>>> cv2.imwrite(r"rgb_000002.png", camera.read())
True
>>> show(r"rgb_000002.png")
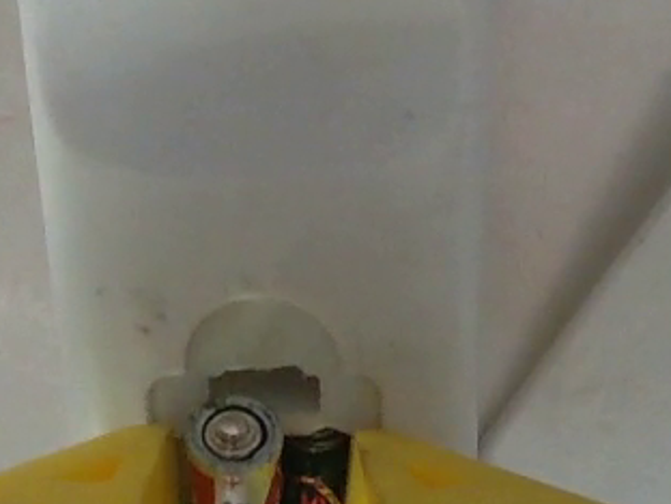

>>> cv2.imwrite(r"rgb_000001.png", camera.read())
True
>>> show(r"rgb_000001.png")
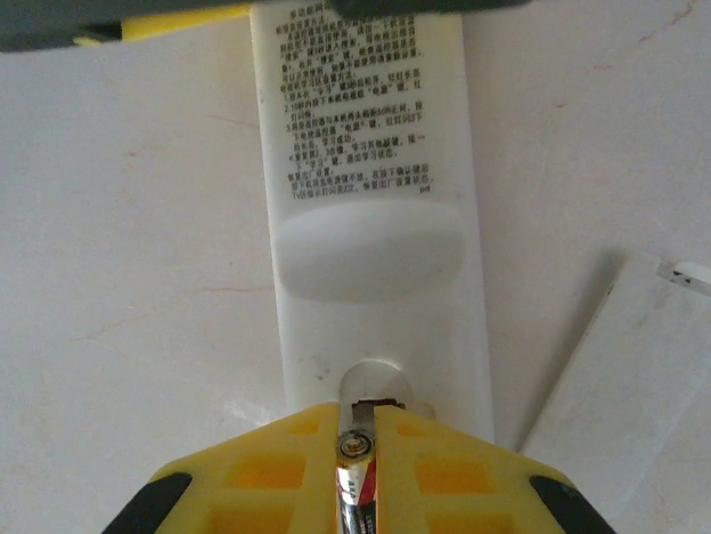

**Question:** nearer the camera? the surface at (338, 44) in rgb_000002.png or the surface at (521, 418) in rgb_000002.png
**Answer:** The surface at (338, 44) in rgb_000002.png.

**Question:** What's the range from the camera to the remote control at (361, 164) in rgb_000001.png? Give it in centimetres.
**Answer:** 9.6 cm.

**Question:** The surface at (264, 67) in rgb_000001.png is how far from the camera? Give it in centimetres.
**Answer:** 10.2 cm.

